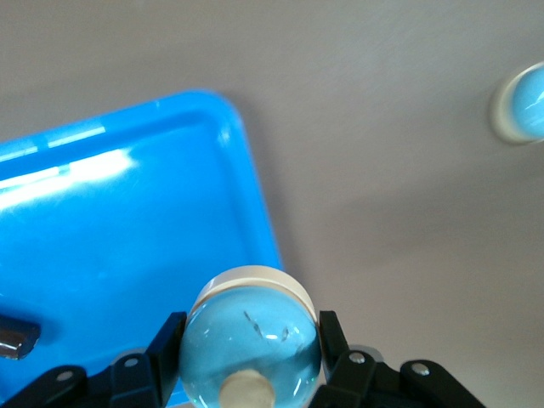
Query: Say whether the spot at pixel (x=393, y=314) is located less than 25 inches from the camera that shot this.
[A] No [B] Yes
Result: B
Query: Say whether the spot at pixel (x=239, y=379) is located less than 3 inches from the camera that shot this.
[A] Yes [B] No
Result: B
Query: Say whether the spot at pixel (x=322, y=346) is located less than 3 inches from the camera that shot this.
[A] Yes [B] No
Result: B
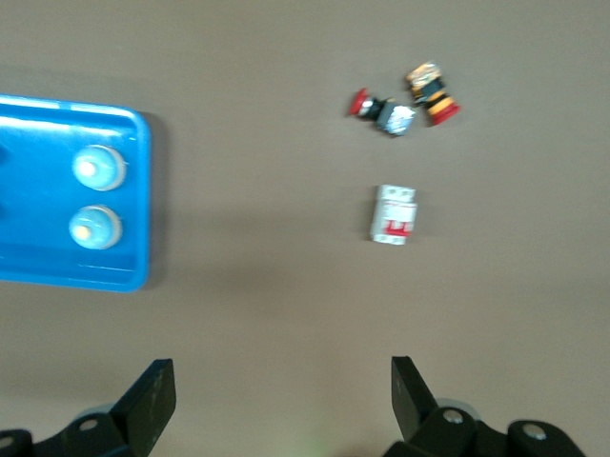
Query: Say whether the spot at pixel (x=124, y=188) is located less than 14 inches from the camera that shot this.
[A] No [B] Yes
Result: A
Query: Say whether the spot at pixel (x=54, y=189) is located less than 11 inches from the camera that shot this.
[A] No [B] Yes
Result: A
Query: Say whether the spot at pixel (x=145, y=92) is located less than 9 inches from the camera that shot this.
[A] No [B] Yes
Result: A
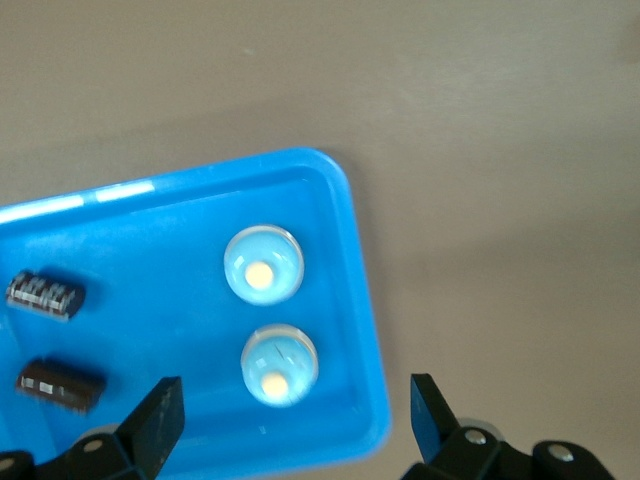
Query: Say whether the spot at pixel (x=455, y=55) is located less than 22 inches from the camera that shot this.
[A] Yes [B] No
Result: A
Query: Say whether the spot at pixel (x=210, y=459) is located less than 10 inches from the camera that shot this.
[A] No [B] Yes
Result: A
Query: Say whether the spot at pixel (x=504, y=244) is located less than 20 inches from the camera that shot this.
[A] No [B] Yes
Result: B
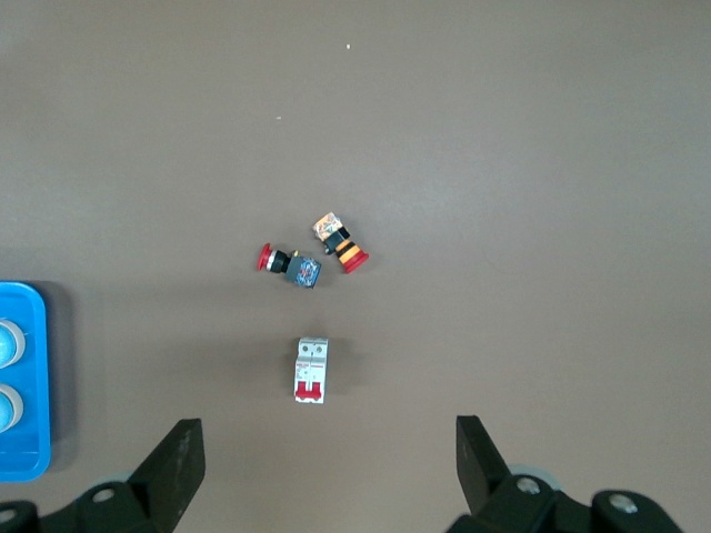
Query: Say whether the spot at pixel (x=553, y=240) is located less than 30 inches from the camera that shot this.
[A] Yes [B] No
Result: A
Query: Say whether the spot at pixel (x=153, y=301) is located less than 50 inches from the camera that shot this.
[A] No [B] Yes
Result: B
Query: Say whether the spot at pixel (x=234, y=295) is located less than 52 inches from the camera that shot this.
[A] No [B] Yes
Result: B
